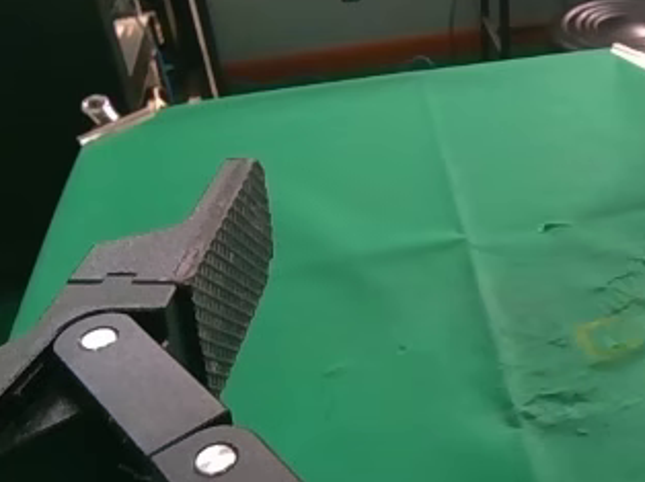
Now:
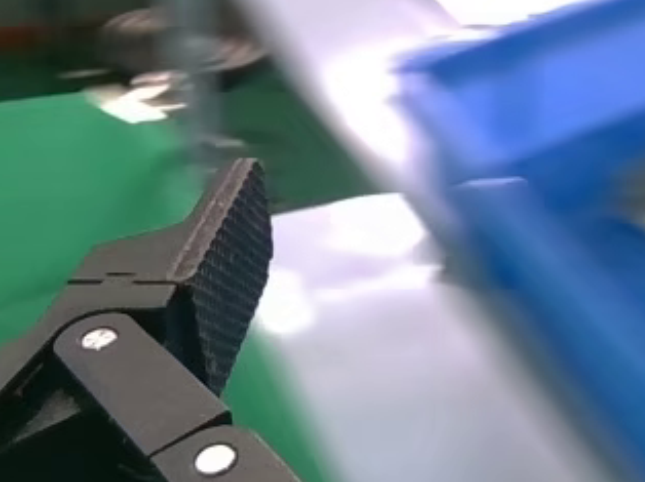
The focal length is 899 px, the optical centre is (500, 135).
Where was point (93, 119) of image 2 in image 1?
[624, 70]
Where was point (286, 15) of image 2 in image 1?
out of view
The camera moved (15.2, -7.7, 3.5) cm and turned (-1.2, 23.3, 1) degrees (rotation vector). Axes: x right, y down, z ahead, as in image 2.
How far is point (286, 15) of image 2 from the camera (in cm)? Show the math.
Match in image 1: out of view, so can't triangulate
Depth by eye ≈ 57.5 cm
